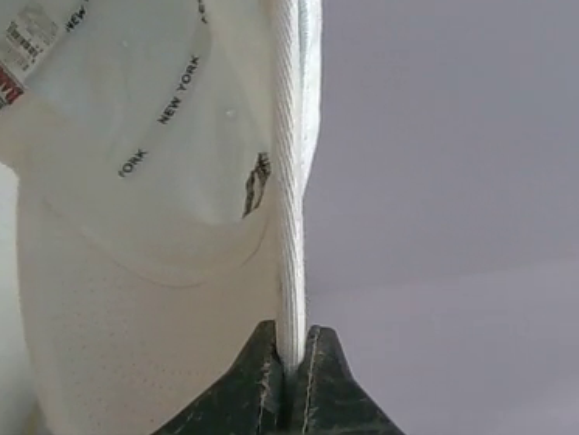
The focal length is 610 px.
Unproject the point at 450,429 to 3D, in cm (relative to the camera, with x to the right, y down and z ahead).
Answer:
(24.8, 32.5, 90.0)

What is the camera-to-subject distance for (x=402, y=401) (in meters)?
0.959

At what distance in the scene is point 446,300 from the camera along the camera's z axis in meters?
1.023

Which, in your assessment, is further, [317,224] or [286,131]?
[317,224]

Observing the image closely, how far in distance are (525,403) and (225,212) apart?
2.619 ft

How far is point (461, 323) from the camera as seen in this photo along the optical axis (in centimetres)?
98.5

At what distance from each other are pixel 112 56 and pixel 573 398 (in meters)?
0.835

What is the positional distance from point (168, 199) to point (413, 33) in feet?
1.565

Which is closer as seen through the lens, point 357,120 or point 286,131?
point 286,131

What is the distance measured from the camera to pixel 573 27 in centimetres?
59.9

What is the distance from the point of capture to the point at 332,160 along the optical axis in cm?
82.8

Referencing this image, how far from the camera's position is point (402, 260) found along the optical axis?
1021mm

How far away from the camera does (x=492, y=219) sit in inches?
35.10

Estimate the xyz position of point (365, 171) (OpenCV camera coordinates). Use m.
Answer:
(0.105, -0.061, 0.838)

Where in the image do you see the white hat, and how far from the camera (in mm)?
[149, 156], 229 mm

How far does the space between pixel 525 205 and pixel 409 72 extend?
30.2 cm

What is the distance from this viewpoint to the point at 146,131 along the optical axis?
0.229 m

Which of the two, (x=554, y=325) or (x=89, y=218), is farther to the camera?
(x=554, y=325)
